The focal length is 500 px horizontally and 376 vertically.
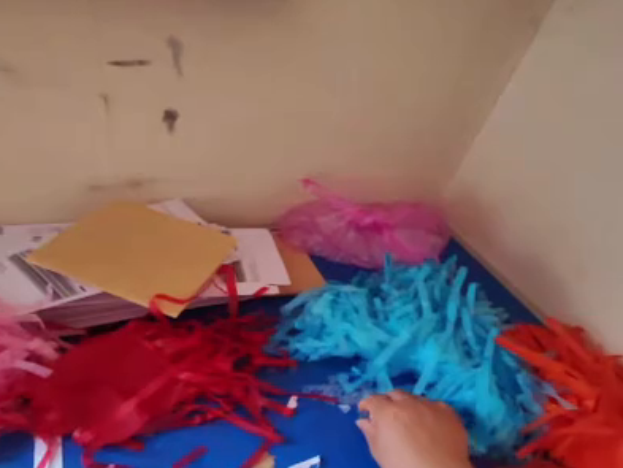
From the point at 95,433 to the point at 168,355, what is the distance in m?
0.11

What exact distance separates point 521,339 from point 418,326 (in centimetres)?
17.0

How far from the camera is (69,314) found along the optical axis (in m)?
0.48

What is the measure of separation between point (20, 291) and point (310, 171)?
420mm

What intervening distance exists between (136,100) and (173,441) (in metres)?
0.47

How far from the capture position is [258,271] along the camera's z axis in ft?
2.00

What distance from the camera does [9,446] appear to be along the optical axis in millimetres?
398

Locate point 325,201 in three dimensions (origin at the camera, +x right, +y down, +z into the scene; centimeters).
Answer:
(1.7, -5.3, 64.6)

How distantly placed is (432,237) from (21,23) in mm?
560

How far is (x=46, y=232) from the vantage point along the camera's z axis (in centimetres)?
62.7

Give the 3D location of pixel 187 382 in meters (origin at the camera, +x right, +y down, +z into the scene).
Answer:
(-0.119, 0.189, 0.455)

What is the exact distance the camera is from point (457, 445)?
38.5 cm

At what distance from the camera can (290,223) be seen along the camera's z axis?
735 millimetres

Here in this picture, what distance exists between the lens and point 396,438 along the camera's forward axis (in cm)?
38.1

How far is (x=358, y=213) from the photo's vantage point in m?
0.67

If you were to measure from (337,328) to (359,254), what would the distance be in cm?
20.8

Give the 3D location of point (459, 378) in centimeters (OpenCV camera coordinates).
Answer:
(15.1, 19.6, 49.9)

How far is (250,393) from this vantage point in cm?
47.2
